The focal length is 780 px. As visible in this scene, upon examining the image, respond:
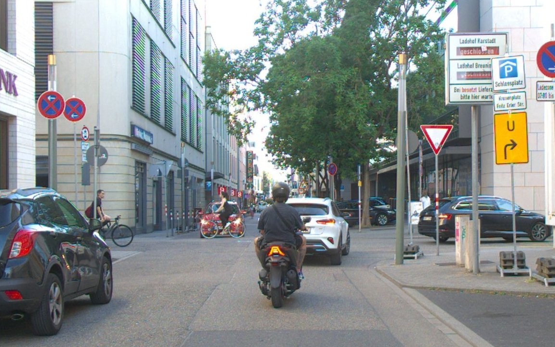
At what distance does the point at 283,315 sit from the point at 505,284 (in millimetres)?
4777

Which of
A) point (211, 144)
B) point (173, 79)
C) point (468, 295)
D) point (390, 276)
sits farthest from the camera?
point (211, 144)

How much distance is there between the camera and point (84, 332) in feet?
30.0

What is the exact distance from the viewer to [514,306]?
10.6 meters

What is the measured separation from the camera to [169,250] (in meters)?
23.4

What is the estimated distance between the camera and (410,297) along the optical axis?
481 inches

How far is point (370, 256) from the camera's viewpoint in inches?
789

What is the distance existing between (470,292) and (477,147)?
95.3 feet

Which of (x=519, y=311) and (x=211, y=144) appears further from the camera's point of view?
(x=211, y=144)

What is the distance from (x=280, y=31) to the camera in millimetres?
37268

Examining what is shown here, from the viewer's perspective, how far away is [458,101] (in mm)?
14000

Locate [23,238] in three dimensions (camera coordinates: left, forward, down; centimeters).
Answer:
(277, 865, 68)

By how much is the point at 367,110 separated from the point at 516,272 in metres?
24.7

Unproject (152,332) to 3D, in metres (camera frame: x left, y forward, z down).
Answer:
(1.44, 8.99, 1.75)

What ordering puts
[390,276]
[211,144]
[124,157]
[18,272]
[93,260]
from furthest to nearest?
1. [211,144]
2. [124,157]
3. [390,276]
4. [93,260]
5. [18,272]

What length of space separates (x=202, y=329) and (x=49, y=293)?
1.80 m

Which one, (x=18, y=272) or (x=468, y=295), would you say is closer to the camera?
(x=18, y=272)

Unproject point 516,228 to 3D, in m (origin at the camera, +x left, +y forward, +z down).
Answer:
(-7.90, 25.17, 1.74)

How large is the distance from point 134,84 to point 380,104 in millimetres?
11656

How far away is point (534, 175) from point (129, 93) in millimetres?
19611

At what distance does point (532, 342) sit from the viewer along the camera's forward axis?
318 inches

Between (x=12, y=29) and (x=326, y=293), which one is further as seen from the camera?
(x=12, y=29)

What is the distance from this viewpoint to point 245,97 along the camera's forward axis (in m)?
37.3
